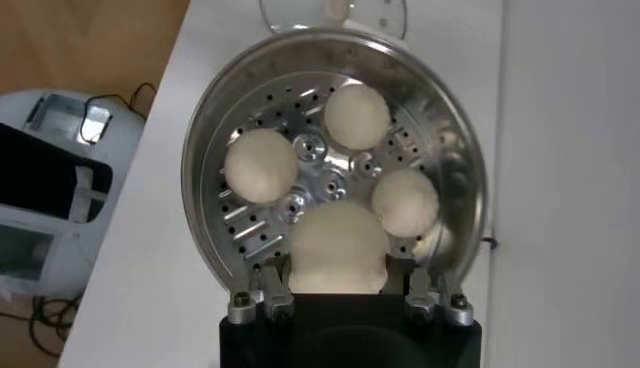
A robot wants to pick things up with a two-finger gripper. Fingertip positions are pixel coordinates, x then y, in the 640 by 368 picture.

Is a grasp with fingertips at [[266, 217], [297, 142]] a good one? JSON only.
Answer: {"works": true}

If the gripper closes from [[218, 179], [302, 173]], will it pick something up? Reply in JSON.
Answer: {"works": true}

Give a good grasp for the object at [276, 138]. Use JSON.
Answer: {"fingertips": [[224, 148], [301, 183]]}

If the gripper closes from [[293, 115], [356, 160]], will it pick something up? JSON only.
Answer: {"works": false, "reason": "misses"}

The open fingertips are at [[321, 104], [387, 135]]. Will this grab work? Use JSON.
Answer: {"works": true}

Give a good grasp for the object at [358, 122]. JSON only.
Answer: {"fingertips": [[323, 96], [384, 143]]}

